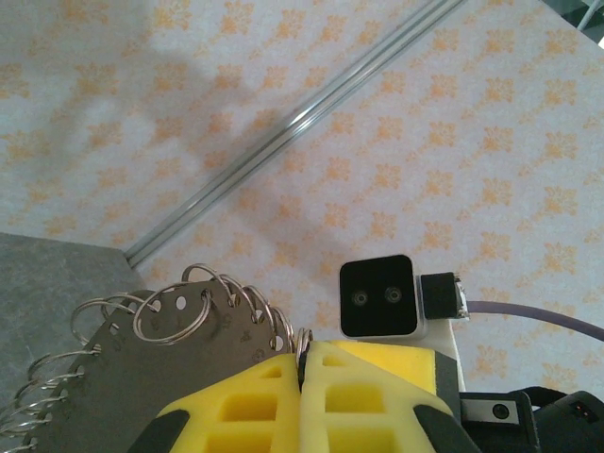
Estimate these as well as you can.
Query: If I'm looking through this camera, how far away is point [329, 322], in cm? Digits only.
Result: 68.3
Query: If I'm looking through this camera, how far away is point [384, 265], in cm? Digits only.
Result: 19.8
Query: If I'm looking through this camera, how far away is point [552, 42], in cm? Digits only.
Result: 64.1
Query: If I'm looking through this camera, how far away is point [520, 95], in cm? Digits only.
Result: 64.5
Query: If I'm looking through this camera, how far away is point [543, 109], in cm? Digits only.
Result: 63.0
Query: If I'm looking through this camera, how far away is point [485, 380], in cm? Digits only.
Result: 59.5
